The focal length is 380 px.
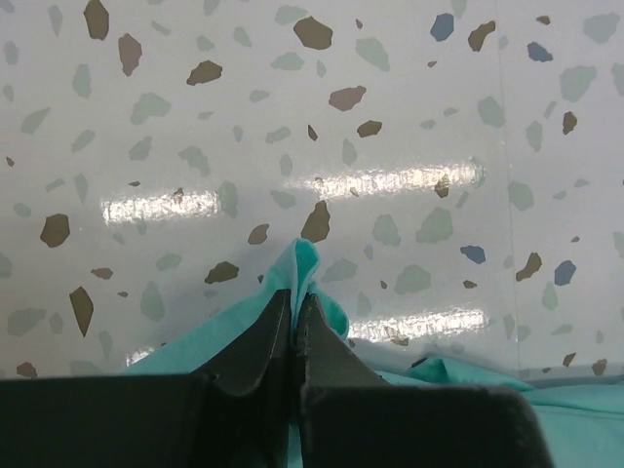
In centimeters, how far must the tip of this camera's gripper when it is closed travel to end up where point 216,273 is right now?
7.7

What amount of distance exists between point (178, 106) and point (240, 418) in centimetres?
19.0

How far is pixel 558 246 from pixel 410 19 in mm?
154

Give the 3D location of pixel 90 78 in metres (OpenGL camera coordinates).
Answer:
(-0.120, 0.083, -0.197)

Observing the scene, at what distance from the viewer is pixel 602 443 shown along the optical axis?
0.222m

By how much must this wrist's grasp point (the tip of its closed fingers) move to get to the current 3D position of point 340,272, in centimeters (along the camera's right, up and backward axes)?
(2.1, 0.5, -6.5)

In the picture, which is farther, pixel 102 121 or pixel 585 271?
pixel 585 271

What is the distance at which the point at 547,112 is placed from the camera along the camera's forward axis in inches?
8.40

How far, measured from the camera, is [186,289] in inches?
8.20

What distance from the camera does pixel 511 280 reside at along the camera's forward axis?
22.0 centimetres

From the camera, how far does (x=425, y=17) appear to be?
0.205 meters

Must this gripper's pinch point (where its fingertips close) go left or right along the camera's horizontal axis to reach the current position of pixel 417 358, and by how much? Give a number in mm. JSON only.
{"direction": "right", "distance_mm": 66}

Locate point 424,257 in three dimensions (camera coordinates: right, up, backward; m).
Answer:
(0.060, -0.012, -0.215)

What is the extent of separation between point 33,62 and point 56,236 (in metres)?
0.090

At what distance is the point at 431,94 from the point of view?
20.8 centimetres

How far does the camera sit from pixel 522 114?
0.212 m

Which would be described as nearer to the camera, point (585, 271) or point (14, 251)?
point (14, 251)

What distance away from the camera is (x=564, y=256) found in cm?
22.1

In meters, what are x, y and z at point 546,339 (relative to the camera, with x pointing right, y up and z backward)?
(0.136, -0.061, -0.224)

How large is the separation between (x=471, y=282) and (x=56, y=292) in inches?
9.10

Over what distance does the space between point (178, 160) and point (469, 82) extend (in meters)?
0.165

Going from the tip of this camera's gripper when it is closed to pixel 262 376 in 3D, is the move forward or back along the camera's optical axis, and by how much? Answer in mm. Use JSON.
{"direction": "back", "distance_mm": 77}

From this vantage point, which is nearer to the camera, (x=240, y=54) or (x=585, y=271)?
(x=240, y=54)

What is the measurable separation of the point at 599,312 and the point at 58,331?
1.021ft

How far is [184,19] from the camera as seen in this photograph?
0.648ft
